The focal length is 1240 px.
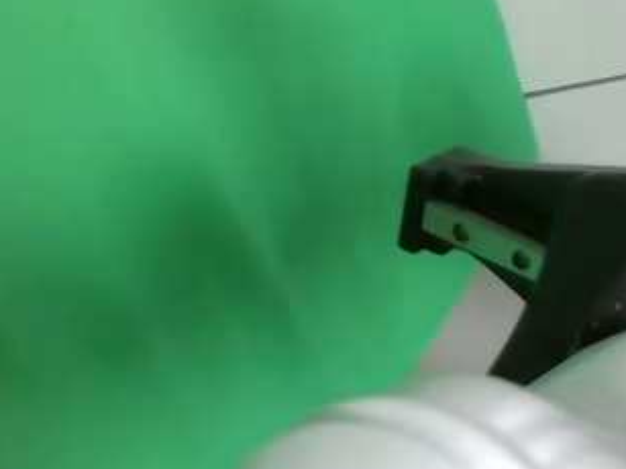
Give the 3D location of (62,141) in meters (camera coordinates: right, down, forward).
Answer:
(-0.085, -0.032, 0.435)

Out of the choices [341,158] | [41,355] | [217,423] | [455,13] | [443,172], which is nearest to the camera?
[443,172]

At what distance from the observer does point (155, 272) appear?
0.47m

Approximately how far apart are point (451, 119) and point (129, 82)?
0.806 feet

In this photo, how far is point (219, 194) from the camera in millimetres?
498

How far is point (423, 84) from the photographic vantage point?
0.64 metres

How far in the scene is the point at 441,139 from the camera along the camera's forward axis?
25.79 inches

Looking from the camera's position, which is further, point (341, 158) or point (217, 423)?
point (341, 158)

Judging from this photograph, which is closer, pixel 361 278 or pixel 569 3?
pixel 361 278

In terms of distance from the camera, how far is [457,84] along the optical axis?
0.68m

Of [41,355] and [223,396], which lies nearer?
[41,355]

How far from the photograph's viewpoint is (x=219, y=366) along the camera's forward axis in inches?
19.20

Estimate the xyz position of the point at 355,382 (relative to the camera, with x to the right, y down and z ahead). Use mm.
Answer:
(19, 67, 565)

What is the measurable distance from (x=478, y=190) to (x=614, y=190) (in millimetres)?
48

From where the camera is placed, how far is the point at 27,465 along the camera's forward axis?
0.41 metres

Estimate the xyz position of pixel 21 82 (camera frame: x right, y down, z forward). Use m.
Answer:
(-0.097, -0.051, 0.425)

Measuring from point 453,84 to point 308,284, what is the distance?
0.18 m

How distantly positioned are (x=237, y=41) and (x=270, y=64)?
0.02 meters

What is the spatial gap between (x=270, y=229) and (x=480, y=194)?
0.820ft

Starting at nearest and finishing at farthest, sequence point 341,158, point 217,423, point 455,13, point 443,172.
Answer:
point 443,172
point 217,423
point 341,158
point 455,13

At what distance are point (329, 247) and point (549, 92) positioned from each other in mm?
261

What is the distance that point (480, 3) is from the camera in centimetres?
70.3

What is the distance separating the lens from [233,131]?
0.51 metres
